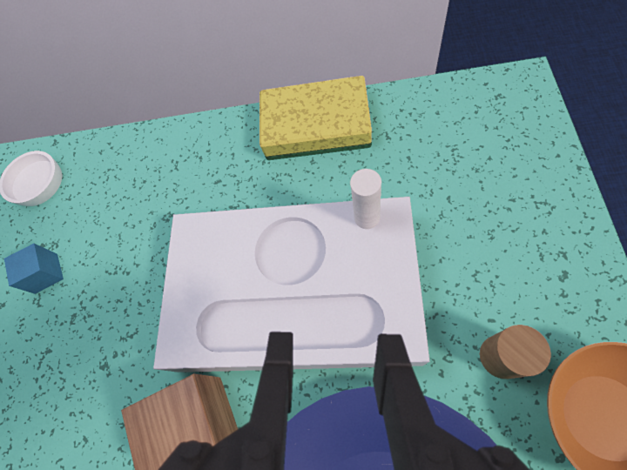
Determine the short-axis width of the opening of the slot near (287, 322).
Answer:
Roughly 35 mm
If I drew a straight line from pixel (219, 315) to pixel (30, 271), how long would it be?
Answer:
Roughly 166 mm
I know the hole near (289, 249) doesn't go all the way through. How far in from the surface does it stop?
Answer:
Roughly 7 mm
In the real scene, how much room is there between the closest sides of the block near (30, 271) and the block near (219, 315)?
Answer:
Roughly 113 mm
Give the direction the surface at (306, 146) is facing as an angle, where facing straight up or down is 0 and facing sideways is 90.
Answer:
Roughly 88 degrees
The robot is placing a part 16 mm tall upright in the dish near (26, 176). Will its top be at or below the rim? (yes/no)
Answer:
No
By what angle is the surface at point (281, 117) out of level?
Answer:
Roughly 0 degrees
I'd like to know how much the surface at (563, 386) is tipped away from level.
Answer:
Roughly 46 degrees
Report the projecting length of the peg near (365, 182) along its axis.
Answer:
Roughly 51 mm
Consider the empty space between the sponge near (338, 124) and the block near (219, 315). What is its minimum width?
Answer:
Roughly 65 mm
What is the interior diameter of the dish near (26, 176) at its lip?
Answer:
Roughly 50 mm
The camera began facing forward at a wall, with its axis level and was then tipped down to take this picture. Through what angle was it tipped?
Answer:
Roughly 67 degrees
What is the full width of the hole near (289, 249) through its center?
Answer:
Roughly 52 mm
